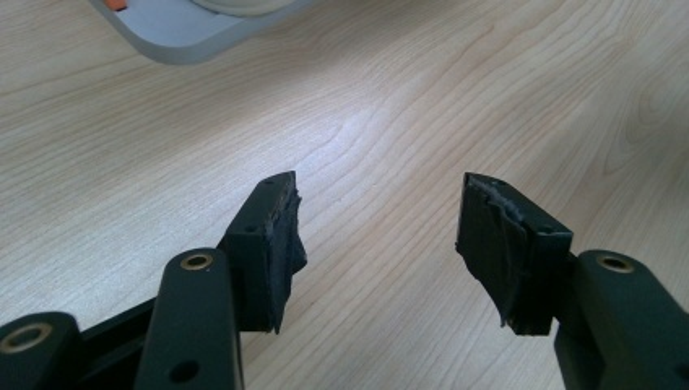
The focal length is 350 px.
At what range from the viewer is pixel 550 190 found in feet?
0.708

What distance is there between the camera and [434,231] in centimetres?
18.0

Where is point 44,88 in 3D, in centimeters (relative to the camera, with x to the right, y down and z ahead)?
(-12.5, -4.4, 14.7)

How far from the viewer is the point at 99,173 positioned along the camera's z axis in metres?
0.142

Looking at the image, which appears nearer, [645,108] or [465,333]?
[465,333]

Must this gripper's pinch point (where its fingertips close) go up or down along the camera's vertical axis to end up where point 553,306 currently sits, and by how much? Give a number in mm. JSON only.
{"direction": "down", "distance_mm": 17}

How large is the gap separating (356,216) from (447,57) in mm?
132

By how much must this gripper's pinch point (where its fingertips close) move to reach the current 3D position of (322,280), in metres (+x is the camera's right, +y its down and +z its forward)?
(-0.020, 0.031, 0.042)

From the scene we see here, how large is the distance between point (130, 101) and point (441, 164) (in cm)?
15.7

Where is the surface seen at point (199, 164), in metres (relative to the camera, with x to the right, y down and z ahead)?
(-0.064, -0.013, 0.155)

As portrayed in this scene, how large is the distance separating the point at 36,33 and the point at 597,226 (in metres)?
0.314

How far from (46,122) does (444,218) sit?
184 mm

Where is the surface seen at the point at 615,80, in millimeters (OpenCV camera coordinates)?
(220, -92, 282)

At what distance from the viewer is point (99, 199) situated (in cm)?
13.9

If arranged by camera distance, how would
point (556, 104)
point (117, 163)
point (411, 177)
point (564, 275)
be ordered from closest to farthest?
point (564, 275)
point (117, 163)
point (411, 177)
point (556, 104)

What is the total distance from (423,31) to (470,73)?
0.042 metres

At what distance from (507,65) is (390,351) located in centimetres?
20.8

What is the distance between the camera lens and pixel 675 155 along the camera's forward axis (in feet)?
0.891

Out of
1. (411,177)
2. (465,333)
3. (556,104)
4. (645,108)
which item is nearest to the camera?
(465,333)

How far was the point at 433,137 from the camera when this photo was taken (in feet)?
0.662

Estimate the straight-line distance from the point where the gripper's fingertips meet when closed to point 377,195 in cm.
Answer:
6.6

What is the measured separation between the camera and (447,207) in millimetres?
188

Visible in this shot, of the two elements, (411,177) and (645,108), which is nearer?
(411,177)

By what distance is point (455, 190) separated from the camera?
19.4cm

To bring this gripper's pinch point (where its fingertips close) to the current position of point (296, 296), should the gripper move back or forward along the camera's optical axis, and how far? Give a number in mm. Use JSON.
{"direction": "forward", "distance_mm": 36}

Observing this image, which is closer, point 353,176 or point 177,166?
point 177,166

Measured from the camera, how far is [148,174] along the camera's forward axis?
5.80 inches
